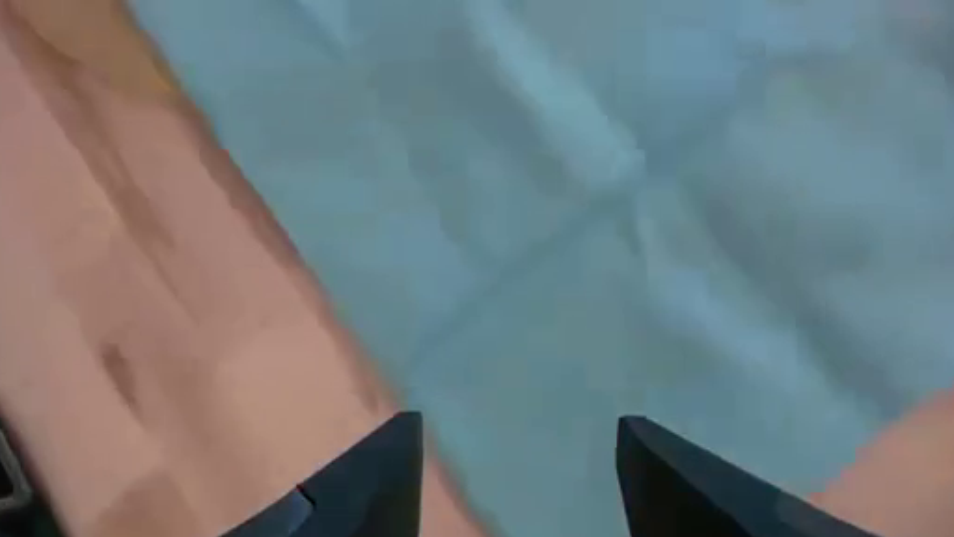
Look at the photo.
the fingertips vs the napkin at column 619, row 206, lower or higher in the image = lower
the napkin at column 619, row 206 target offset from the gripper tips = 4 cm right, 3 cm up, 11 cm forward
